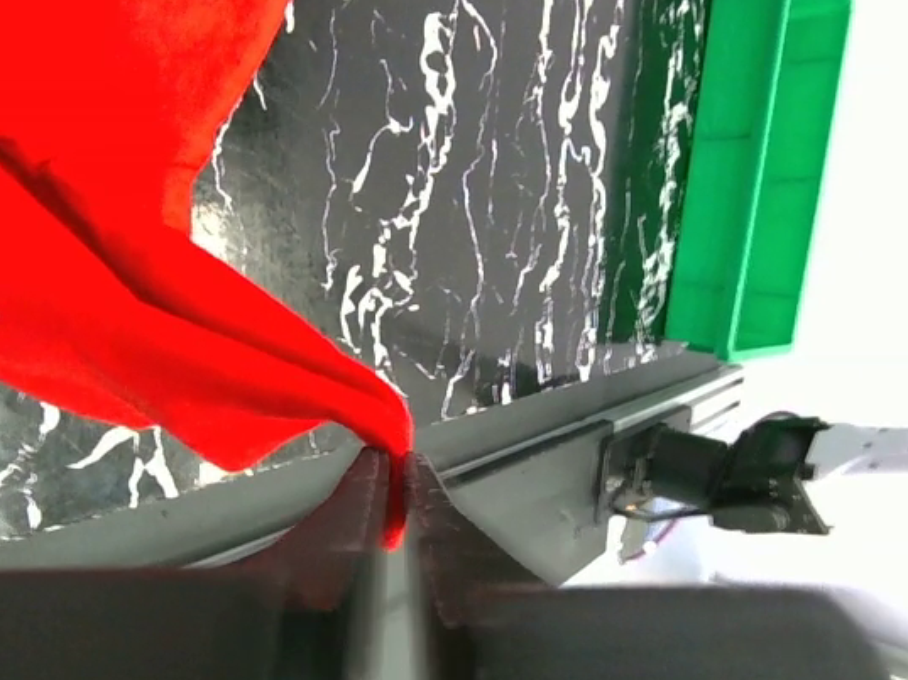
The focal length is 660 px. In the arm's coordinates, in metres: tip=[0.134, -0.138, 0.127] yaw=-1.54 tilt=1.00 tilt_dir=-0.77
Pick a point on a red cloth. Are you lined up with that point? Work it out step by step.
Red cloth: pixel (48, 102)
Going straight down, the gripper lands at: (136, 368)
Error right in the image ≈ -0.023 m
Error up in the image ≈ 0.083 m
Image right, in the arm's axes = (cos(yaw), sin(yaw)) = (cos(-1.54), sin(-1.54)) = (0.031, -1.000)
Image up, in the arm's axes = (-sin(yaw), cos(yaw)) = (1.000, 0.031)
Move = error right * image right + error up * image up = -0.023 * (0.031, -1.000) + 0.083 * (1.000, 0.031) = (0.082, 0.026) m
New position = tip + move = (0.134, -0.138) + (0.082, 0.026) = (0.216, -0.112) m
Distance to move = sqrt(0.082^2 + 0.026^2) = 0.086 m
Lined up (within 0.02 m)? 0.086 >= 0.02, so no
